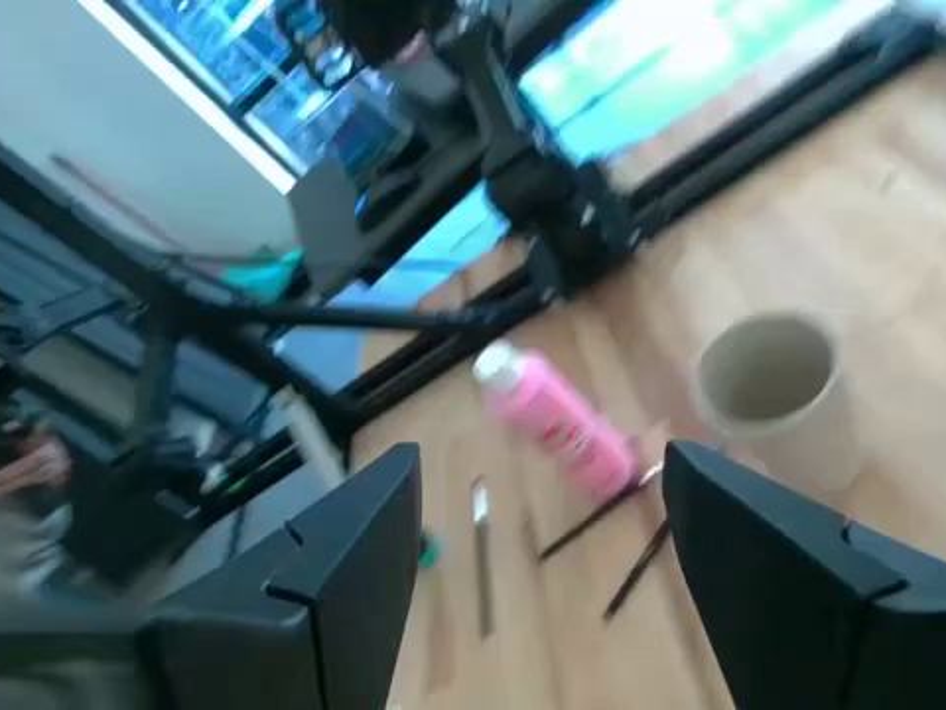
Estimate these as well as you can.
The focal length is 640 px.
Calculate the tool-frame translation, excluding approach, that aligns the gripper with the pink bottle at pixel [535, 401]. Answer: 2cm right and 13cm down
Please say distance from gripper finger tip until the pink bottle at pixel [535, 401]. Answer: 32cm
